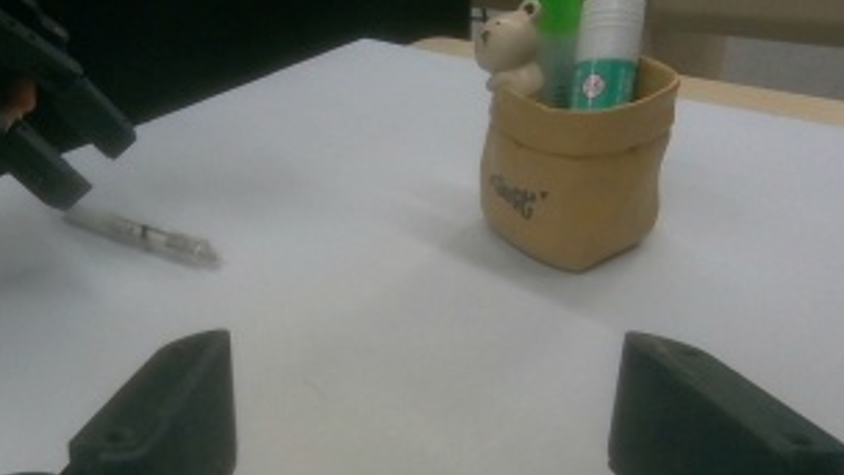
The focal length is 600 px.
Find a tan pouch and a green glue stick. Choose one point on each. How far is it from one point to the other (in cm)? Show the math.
Tan pouch: pixel (570, 162), depth: about 24.5 cm
Green glue stick: pixel (559, 81), depth: about 26.9 cm
Difference across the image: about 4.3 cm
Depth difference = 26.9 - 24.5 = 2.4 cm
Straight-line distance = sqrt(difference across the image^2 + depth difference^2) = sqrt(4.3^2 + 2.4^2) = 4.9 cm
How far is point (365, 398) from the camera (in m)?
0.24
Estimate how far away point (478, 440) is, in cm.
21.5
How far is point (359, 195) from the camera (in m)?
0.36
